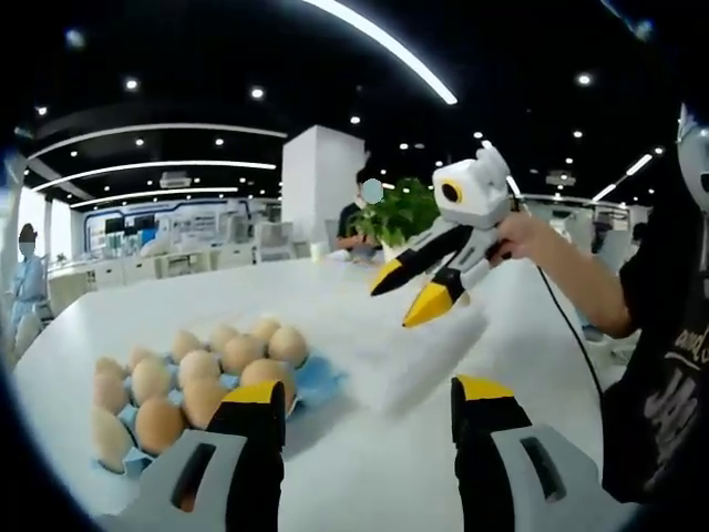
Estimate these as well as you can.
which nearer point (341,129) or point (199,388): point (199,388)
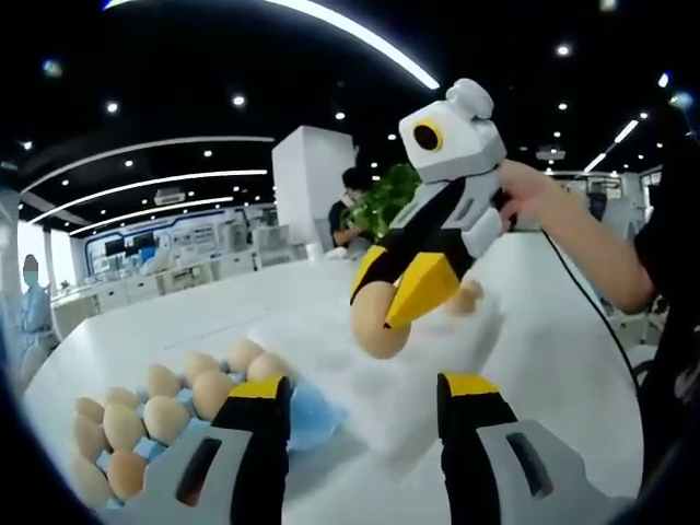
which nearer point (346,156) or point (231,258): point (231,258)
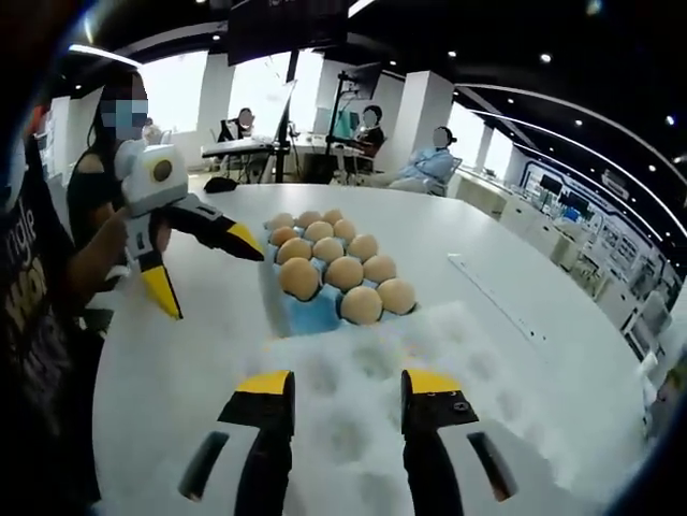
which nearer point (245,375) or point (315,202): point (245,375)
